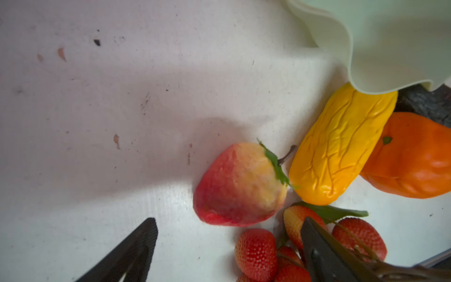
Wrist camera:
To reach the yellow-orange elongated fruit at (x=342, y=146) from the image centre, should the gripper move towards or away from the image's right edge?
Towards.

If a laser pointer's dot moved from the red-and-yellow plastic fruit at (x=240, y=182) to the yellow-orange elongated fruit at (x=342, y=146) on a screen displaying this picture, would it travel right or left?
Right.

